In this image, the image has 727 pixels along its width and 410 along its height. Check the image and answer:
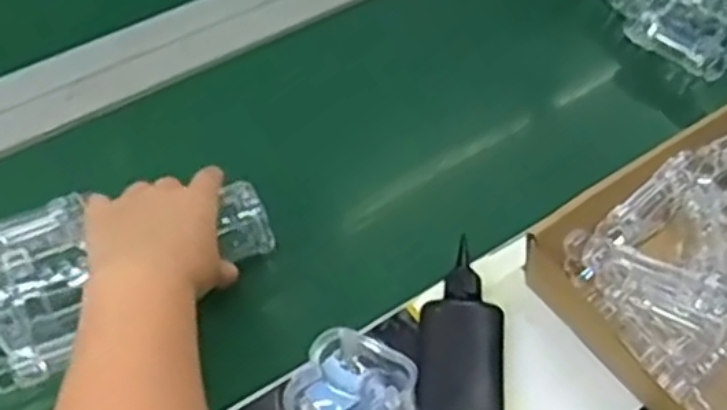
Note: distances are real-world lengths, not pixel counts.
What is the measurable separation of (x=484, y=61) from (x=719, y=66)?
470mm

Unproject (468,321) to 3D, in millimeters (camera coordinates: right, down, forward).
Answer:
(69, 76, 534)

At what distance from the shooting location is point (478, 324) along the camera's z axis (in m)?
0.535

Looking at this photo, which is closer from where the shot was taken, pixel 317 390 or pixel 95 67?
pixel 317 390

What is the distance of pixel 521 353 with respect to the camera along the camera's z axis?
53.6cm

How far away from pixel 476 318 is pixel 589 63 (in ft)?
1.966

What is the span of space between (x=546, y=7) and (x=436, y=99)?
0.230 m

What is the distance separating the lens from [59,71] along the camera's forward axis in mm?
911

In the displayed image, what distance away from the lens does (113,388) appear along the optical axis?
388mm

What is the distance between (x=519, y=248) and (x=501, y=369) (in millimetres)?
84

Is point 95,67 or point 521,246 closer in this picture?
point 521,246

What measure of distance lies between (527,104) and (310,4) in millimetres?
313

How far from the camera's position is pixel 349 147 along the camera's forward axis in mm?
1266

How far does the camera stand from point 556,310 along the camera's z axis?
0.549 metres

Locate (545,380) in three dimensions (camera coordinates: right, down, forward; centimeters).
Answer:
(11.9, 11.5, 52.3)

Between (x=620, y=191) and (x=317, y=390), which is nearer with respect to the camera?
(x=317, y=390)

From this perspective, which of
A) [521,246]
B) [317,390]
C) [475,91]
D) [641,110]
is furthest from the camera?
[475,91]

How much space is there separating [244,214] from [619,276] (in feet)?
0.842

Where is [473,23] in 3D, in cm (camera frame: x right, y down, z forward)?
(14.5, -23.3, 107.8)

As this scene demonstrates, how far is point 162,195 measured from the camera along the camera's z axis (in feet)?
1.866

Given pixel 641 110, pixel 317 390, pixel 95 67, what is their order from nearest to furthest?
pixel 317 390
pixel 641 110
pixel 95 67

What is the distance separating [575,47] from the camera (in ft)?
3.370

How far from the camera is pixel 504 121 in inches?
46.00
